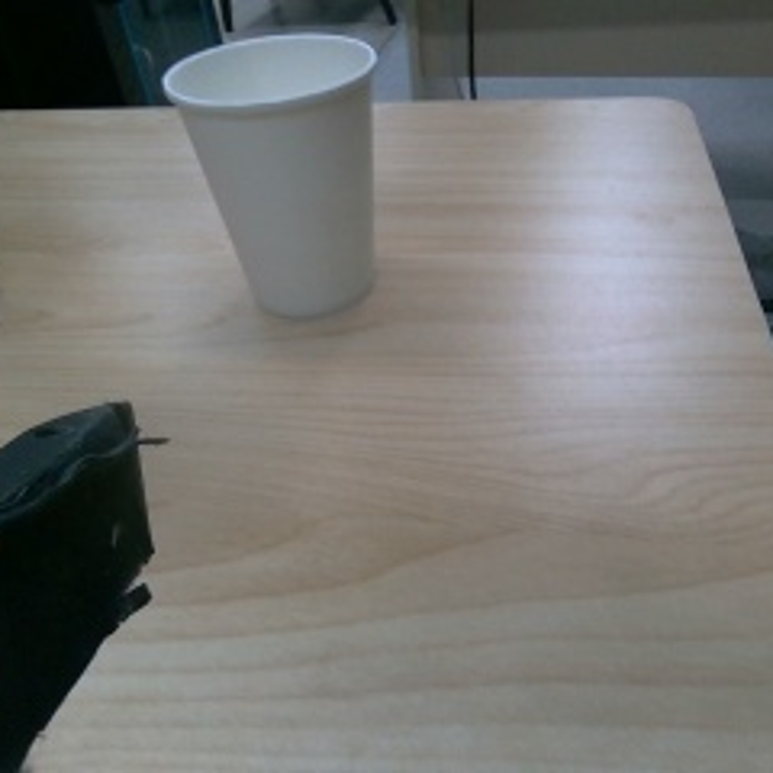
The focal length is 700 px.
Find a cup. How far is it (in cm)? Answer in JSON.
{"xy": [281, 120], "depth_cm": 22.5}
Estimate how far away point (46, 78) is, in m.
1.354
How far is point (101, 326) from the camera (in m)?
0.292
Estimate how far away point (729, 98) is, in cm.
215.9
